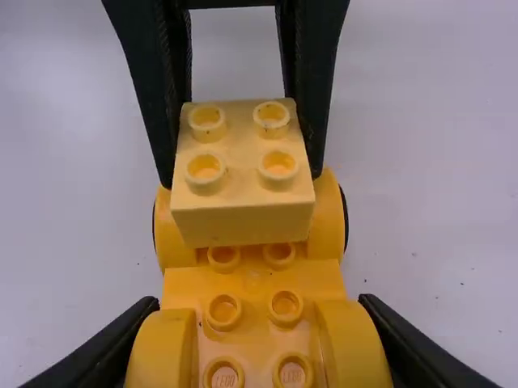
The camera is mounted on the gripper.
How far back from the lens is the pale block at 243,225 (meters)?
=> 0.075 meters
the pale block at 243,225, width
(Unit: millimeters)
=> 32 millimeters
